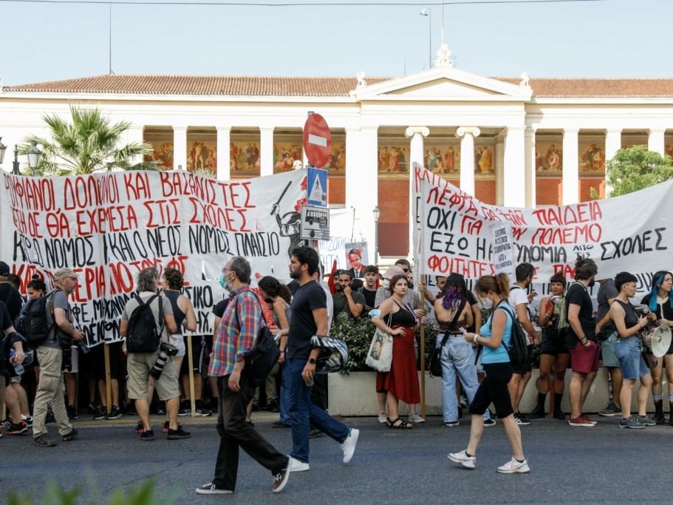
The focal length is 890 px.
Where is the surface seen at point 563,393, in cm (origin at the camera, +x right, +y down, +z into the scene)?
(253, 158, 989)

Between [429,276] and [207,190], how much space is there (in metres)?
2.75

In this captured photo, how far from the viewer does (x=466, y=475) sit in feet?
21.7

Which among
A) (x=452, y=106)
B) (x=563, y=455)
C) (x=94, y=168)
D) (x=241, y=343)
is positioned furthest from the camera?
(x=452, y=106)

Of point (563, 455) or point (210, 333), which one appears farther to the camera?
point (210, 333)

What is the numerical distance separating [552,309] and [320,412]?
358 centimetres

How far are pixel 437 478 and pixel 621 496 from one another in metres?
1.32

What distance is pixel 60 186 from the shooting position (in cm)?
993

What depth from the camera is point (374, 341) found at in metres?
9.08

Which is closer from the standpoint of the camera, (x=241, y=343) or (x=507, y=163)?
(x=241, y=343)

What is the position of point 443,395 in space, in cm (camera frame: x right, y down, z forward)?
(110, 147, 909)

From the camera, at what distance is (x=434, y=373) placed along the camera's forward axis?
955cm

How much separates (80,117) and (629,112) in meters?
40.1

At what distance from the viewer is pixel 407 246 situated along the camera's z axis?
54936 mm

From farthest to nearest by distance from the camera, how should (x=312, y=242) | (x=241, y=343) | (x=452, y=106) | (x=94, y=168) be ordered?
(x=452, y=106) > (x=94, y=168) > (x=312, y=242) > (x=241, y=343)

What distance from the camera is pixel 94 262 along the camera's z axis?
9.87 m

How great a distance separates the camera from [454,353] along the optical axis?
8976 millimetres

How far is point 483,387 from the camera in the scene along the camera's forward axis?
266 inches

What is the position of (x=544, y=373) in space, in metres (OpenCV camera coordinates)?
(2.24, 1.30, 9.56)

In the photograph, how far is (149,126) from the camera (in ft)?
177

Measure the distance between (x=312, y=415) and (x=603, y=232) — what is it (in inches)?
198

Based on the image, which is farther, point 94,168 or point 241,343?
point 94,168

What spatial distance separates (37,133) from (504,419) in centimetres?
5007
